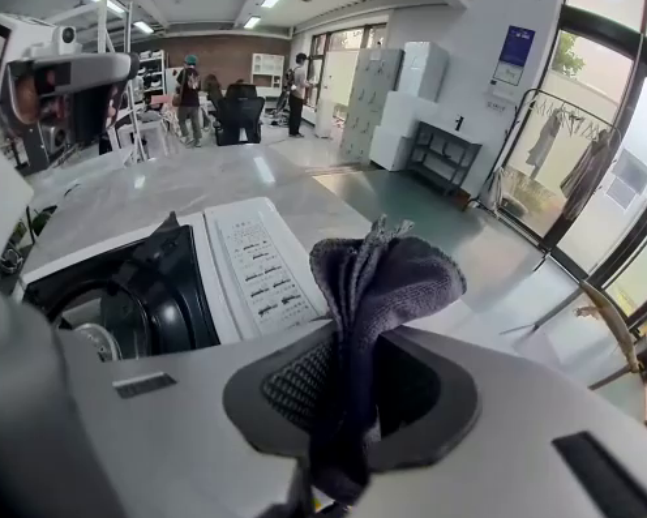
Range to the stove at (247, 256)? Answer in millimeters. around 163 mm
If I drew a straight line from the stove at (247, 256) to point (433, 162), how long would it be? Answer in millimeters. around 2644 mm
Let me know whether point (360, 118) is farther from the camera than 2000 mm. yes
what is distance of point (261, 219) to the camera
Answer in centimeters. around 19.5 cm
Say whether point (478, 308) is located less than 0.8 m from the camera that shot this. no
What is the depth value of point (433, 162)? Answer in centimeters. around 203.9 cm
